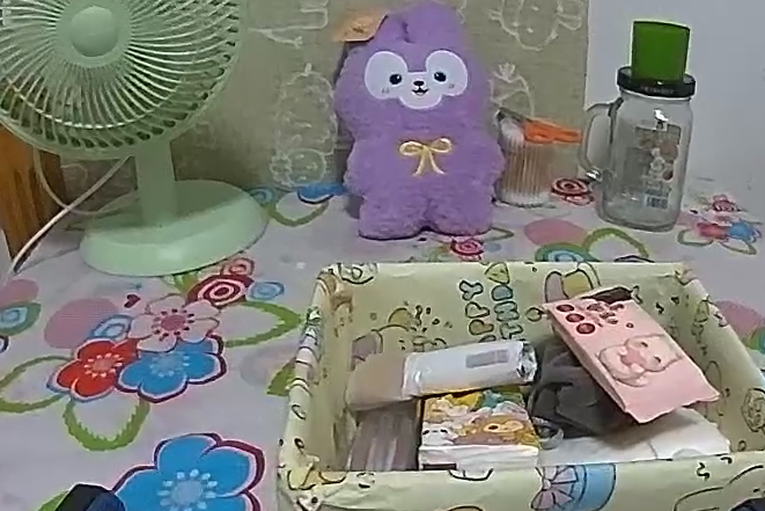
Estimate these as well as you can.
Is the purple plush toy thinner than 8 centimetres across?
No.
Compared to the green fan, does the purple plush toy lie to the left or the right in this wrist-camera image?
right
